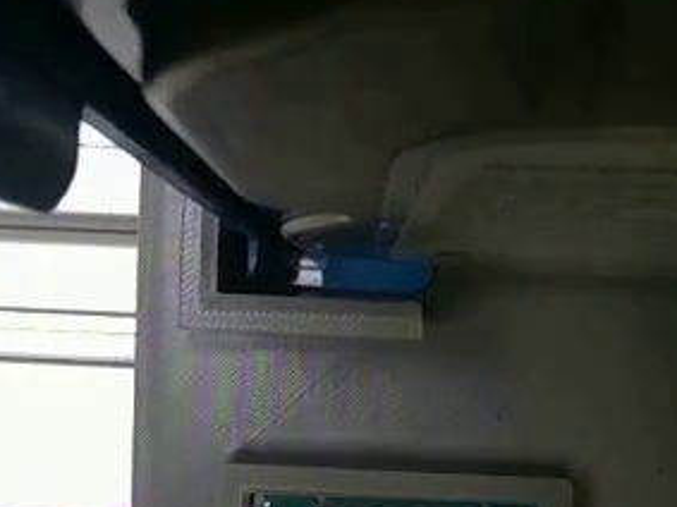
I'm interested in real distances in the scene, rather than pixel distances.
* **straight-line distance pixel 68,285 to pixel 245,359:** 0.037 m
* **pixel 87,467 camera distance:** 0.171 m
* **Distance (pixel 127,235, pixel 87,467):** 0.044 m
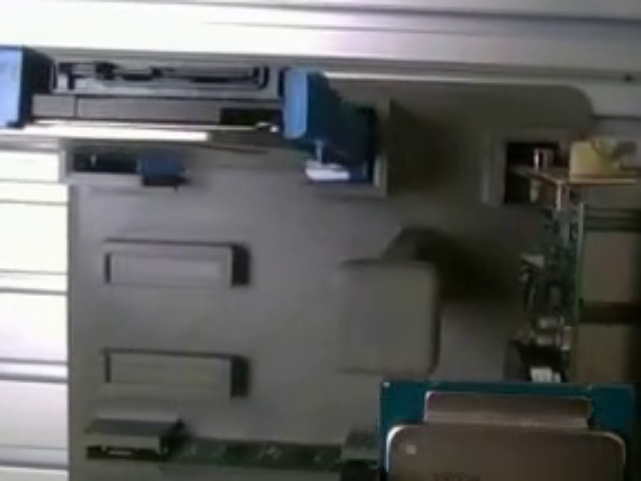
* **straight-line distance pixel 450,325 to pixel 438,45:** 0.116 m
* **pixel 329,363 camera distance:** 0.375 m
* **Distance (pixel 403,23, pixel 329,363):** 0.146 m
